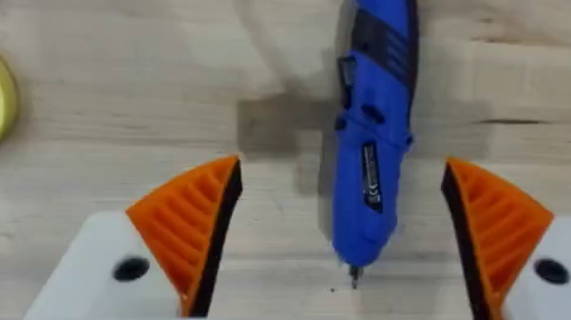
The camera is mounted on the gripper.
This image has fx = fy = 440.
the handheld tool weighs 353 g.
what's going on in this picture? a handheld power tool lies on a flat surface between the two fingers of a gripper.
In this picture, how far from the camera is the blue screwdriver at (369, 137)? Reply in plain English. That's 286 millimeters.
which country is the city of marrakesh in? morocco
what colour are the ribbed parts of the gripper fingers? the ribbed parts are orange.
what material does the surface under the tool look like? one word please wood
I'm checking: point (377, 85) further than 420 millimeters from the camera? Nope.
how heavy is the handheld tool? the handheld tool weighs 353 g.
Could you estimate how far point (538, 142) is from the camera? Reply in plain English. Maybe 327 millimeters.
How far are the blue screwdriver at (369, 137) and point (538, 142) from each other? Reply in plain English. Straight line: 147 millimeters.
